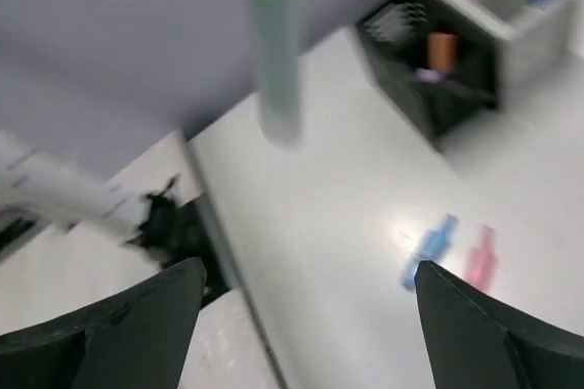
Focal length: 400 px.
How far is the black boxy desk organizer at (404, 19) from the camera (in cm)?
57.2
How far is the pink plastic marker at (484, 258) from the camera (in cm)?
47.7
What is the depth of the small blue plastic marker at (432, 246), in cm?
53.3
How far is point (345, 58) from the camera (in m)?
0.731
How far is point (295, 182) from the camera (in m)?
0.662
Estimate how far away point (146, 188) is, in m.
0.791
